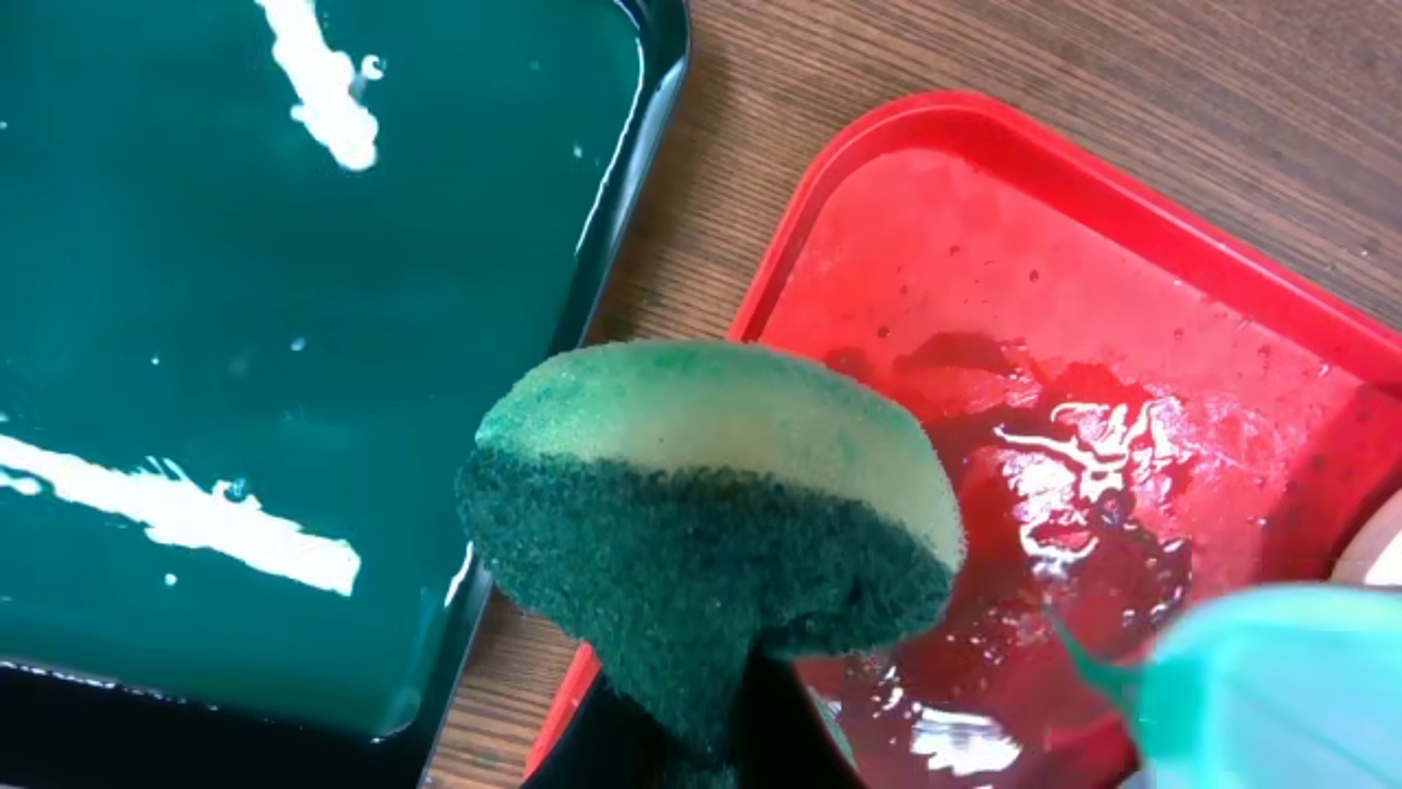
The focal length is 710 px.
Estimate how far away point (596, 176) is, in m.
0.209
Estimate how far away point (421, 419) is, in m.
0.223
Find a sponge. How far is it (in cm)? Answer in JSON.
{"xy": [708, 511], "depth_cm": 7.6}
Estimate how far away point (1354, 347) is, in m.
0.252
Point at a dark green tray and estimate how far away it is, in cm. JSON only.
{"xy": [294, 283], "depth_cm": 20.6}
